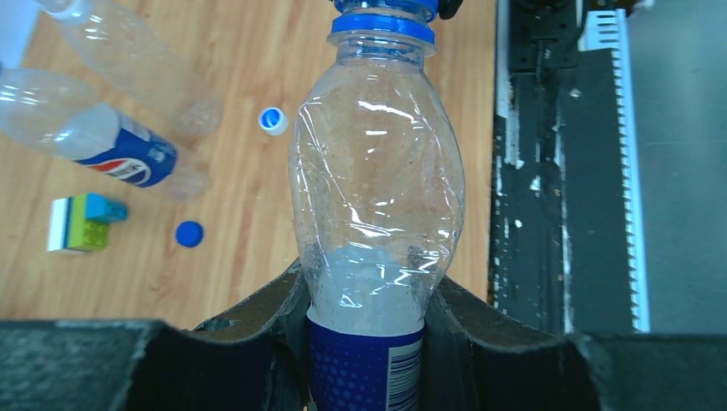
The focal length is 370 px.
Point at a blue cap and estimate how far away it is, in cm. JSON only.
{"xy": [190, 231], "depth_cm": 42.3}
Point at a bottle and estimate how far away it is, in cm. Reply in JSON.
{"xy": [375, 166], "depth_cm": 9.3}
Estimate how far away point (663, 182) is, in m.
0.34
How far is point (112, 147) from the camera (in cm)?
31.7
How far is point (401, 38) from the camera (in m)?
0.10
